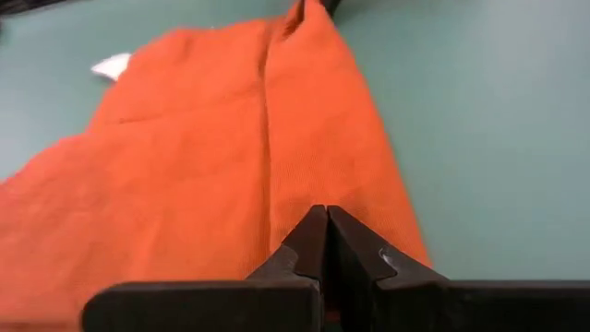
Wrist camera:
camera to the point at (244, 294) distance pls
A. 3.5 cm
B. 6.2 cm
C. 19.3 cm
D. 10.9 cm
A
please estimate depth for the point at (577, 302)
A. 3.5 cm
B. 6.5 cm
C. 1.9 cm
A
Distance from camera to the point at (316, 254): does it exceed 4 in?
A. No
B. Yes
A
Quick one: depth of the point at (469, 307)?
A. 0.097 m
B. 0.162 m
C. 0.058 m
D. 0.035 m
D
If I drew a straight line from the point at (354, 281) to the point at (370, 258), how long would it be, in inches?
0.3 in.
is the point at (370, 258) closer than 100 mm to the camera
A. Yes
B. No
A
